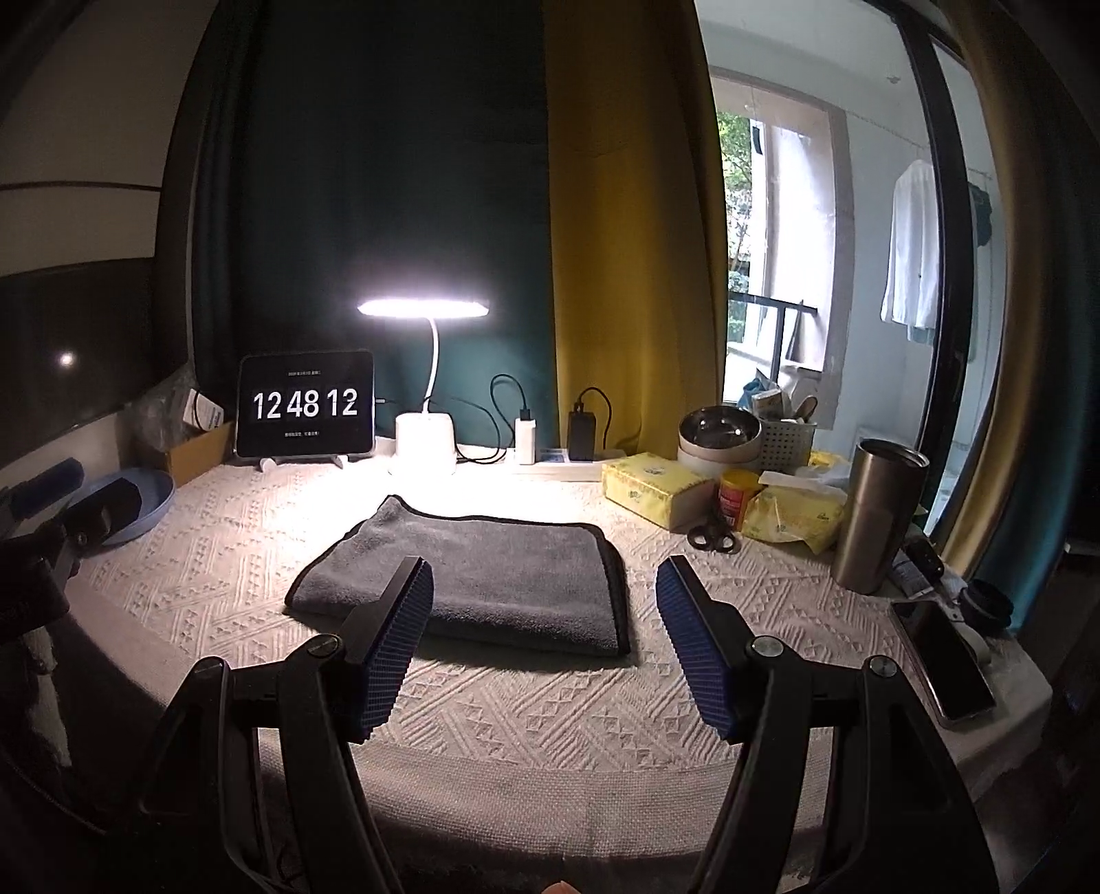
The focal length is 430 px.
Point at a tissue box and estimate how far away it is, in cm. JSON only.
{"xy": [651, 485], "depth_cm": 50.3}
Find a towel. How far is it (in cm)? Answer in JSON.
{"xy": [529, 584], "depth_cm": 37.7}
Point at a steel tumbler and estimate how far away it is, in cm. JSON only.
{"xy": [887, 473], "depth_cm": 30.9}
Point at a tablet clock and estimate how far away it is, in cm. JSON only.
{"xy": [303, 405], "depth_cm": 62.2}
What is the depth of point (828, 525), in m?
0.387
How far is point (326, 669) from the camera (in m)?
0.066
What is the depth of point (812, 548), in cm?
39.6
